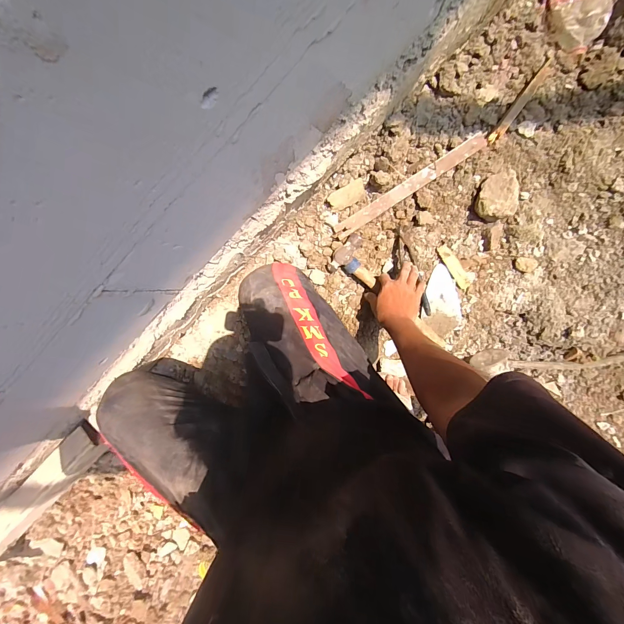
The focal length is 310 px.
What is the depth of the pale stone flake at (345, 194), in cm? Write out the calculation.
Endpoints: (328, 205), (364, 183)
Actual size ≈ 9.3 cm
Size in pixels = √((364 - 328)² + (205 - 183)²) = 42 px
Distance from the camera = focal length · actual size / size in pixels = 310 · 9.3 / 42 = 68.6 cm
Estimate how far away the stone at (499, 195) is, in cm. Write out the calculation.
Endpoints: (496, 172), (496, 220)
Actual size ≈ 11.0 cm
Size in pixels = 220 - 172 = 48 px
Distance from the camera = focal length · actual size / size in pixels = 310 · 11.0 / 48 = 71.0 cm
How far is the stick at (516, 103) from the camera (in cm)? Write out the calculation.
Endpoints: (554, 57), (488, 144)
Actual size ≈ 23.1 cm
Size in pixels = √((554 - 488)² + (144 - 57)²) = 109 px
Distance from the camera = focal length · actual size / size in pixels = 310 · 23.1 / 109 = 65.7 cm
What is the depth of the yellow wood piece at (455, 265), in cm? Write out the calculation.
Endpoints: (440, 246), (467, 288)
Actual size ≈ 12.0 cm
Size in pixels = √((467 - 440)² + (288 - 246)²) = 50 px
Distance from the camera = focal length · actual size / size in pixels = 310 · 12.0 / 50 = 74.4 cm
